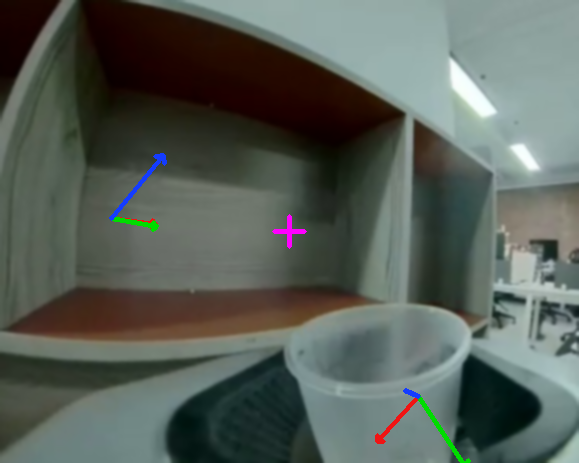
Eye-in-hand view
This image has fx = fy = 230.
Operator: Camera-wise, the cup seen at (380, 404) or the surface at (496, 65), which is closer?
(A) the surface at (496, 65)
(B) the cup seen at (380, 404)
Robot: B
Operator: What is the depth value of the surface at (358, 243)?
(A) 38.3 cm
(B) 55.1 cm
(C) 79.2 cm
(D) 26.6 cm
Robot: D
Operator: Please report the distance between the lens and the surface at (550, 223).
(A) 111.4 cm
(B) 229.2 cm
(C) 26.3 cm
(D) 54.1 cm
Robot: B
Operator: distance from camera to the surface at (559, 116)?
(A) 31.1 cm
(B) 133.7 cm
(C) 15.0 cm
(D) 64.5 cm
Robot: B
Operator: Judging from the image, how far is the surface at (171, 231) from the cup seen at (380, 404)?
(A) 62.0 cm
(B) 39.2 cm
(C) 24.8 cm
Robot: C
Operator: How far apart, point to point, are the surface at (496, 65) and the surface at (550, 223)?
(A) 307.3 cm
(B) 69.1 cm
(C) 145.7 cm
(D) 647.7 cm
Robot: A
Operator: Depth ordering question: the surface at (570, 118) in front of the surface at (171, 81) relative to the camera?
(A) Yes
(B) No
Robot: B
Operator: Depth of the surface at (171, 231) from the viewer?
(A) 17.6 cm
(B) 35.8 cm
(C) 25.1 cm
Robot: C
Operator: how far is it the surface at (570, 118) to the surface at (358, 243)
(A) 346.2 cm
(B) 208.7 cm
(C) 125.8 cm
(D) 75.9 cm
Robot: A
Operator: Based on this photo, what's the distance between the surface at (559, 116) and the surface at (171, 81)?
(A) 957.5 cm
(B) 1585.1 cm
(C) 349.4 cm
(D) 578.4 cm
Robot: C
